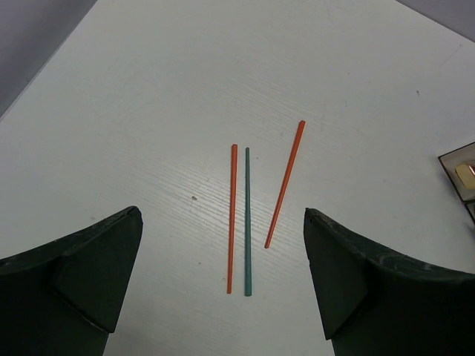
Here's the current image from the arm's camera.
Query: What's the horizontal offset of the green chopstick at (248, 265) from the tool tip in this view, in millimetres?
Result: 25 mm right
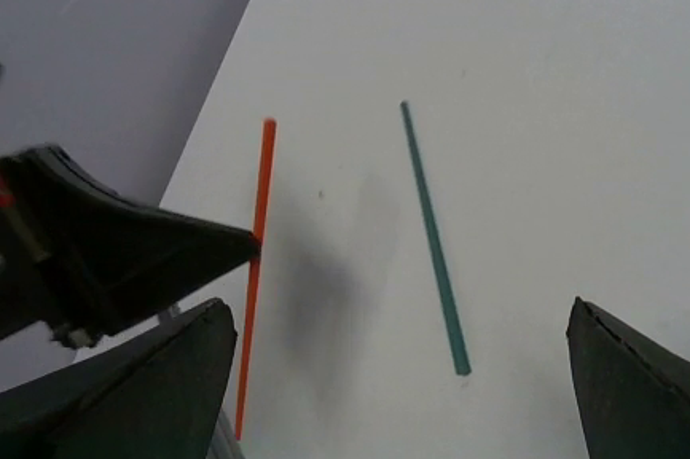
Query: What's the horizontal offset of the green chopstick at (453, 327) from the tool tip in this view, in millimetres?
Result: 21 mm right
